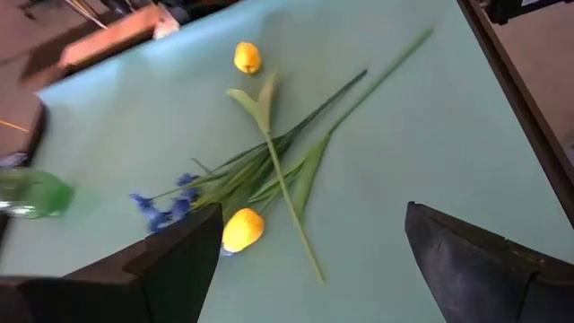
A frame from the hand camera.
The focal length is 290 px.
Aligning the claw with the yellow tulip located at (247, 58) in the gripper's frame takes 0.067 metres to the left and 0.056 metres up.
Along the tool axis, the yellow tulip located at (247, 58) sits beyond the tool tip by 0.313 metres.
